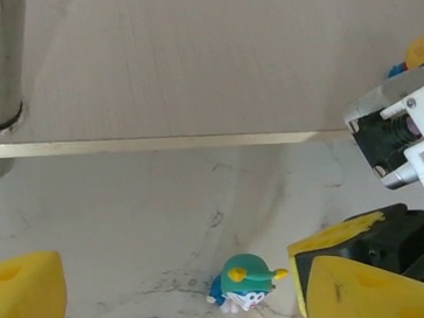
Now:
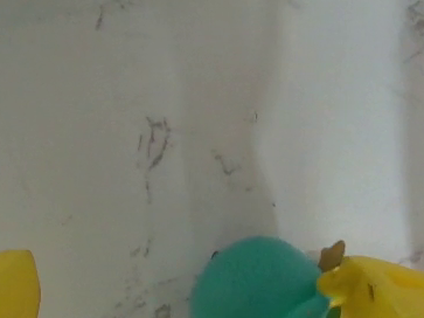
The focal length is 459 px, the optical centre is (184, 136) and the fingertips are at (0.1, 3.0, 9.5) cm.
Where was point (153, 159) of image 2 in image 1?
[213, 224]
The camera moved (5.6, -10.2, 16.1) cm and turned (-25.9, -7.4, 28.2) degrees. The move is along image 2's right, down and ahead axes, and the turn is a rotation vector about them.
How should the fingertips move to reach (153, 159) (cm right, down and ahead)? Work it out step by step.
Same point in image 1: (213, 224)
Lens distortion: small
Corrected for the turn = (213, 224) rotated by (25.9, 7.4, -28.2) degrees = (261, -20)
Parallax in y = -20 - 159 = -179 px
Pixels from centre = -20 - 136 = -156 px
Depth = (focal length * move down - pixels from centre * move ahead) / parallax = (459 * (-10.2) - (-156) * 16.1) / (-179) = (-4681.8 - (-2511.6)) / (-179) = -2170.2 / (-179) = 12.1 cm
Right of the camera = (x - centre x) * depth / focal length = (153 - 184) * 12.1 / 459 = -0.8 cm
Down from the camera = (y - centre y) * depth / focal length = (159 - 136) * 12.1 / 459 = 0.6 cm
From the fingertips = (right, down, depth) - fingertips = (-0.8, 0.6, 12.1) - (0.1, 3.0, 9.5) = (-0.9, -2.4, 2.6) cm
Would the fingertips close on that exact spot? no
